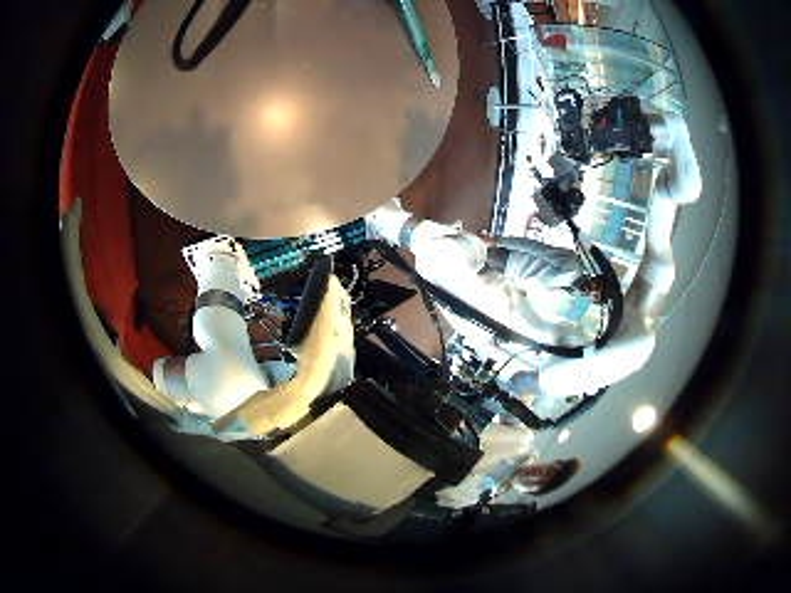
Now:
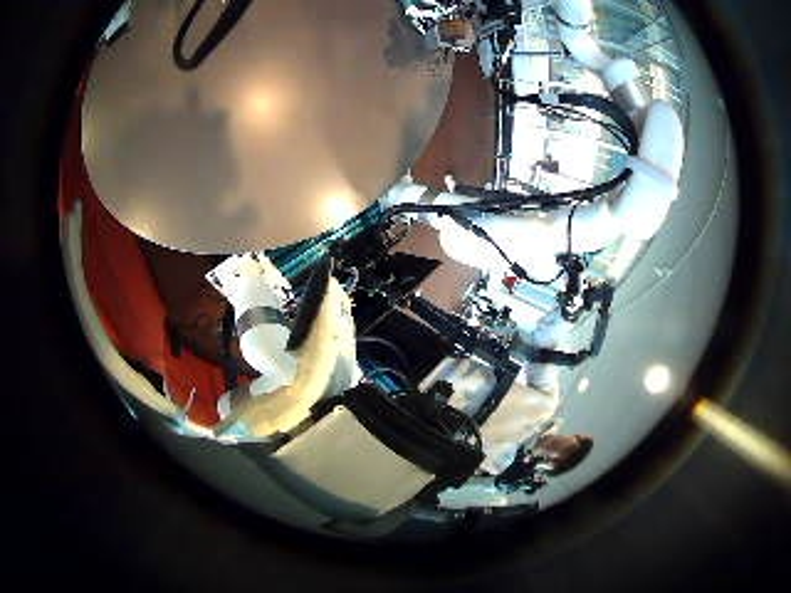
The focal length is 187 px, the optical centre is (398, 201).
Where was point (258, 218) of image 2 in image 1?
[243, 205]
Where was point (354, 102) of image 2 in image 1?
[354, 120]
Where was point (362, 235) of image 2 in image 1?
[342, 253]
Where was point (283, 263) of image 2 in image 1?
[258, 260]
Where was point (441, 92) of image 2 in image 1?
[438, 127]
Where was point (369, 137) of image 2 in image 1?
[363, 154]
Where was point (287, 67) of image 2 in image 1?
[302, 78]
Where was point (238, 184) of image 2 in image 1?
[234, 167]
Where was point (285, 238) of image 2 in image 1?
[264, 232]
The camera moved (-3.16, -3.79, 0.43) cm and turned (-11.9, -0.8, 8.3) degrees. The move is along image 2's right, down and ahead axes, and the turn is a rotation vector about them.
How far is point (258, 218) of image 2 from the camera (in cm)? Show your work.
Match in image 1: (243, 205)
Lens distortion: too large to triangulate
Depth by eye: about 26.0 cm
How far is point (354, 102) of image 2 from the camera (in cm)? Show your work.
Match in image 1: (354, 120)
Lens distortion: too large to triangulate
Depth by eye: about 31.7 cm
